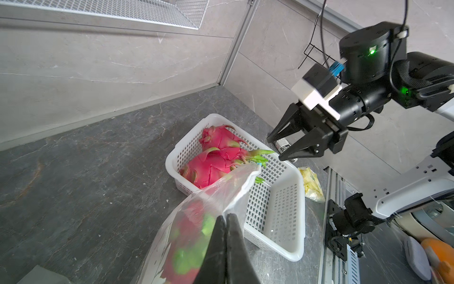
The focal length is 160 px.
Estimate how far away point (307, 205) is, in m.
0.579
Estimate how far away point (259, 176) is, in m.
0.556
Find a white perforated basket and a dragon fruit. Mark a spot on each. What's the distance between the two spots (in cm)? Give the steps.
White perforated basket: pixel (275, 226), depth ≈ 43.7 cm
Dragon fruit: pixel (218, 137), depth ≈ 43.5 cm
Difference across the image ≈ 27.7 cm
Depth difference = 43.7 − 43.5 = 0.2 cm
Straight-line distance = √(difference across the image² + depth difference²) = √(27.7² + 0.2²) = 27.7 cm
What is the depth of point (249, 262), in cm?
6.2
